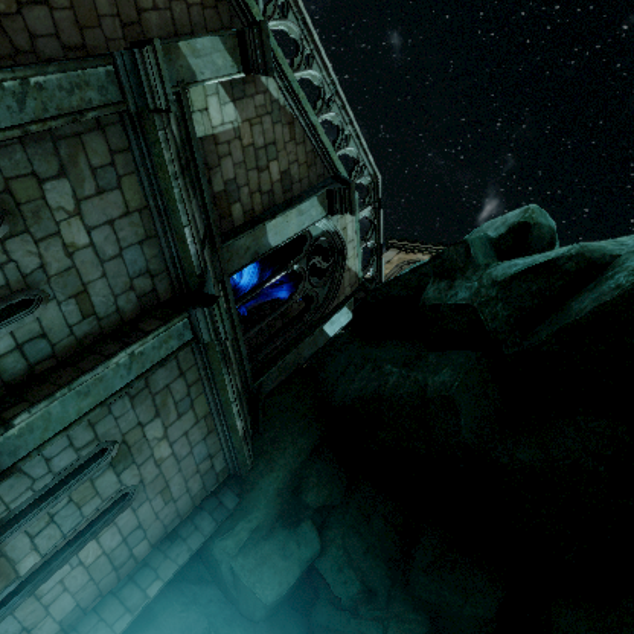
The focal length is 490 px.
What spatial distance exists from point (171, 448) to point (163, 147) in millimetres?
4632

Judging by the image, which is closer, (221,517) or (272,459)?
(221,517)

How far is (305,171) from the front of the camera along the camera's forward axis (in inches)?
447

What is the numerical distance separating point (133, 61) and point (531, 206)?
754 cm

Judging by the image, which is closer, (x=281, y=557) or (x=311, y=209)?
(x=281, y=557)

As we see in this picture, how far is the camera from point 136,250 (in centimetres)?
679

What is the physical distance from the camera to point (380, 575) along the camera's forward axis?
9.27 m

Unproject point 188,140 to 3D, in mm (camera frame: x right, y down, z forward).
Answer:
(-2029, -2716, 7973)

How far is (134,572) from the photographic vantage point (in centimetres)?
769

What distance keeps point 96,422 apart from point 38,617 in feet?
9.27

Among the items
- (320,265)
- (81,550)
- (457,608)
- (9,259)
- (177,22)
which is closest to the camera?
(9,259)

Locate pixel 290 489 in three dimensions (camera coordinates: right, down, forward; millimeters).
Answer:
(-543, 3527, 9551)

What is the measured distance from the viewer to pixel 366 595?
896cm

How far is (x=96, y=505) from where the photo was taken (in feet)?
22.7

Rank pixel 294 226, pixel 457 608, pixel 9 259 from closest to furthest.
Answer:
pixel 9 259, pixel 457 608, pixel 294 226

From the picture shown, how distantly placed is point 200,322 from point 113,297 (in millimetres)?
1196

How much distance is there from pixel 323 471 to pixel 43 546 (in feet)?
17.5

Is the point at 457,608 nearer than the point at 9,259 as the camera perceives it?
No

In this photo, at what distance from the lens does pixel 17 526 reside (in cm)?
599

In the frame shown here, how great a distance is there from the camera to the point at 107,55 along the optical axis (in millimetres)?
5454

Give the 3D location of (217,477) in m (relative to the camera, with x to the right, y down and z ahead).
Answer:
(-1.92, 3.12, 9.10)

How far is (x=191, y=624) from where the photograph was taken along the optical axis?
27.9 feet

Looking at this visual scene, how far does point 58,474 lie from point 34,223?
3236mm
